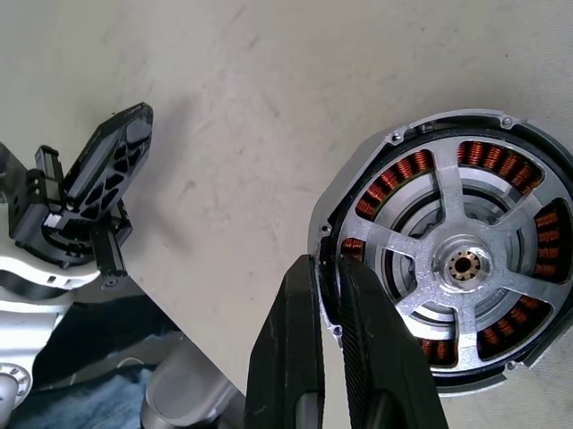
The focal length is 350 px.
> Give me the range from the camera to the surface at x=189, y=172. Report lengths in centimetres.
approximately 22.0 centimeters
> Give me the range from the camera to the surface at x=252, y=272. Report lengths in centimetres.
approximately 20.0 centimeters
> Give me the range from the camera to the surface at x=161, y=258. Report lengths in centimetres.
approximately 23.3 centimeters
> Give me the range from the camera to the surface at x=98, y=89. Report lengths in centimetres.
approximately 25.8 centimeters
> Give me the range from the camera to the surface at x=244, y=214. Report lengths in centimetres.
approximately 20.2 centimeters
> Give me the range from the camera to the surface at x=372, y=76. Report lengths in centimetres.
approximately 16.6 centimeters
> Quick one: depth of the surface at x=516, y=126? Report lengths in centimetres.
approximately 9.3 centimeters
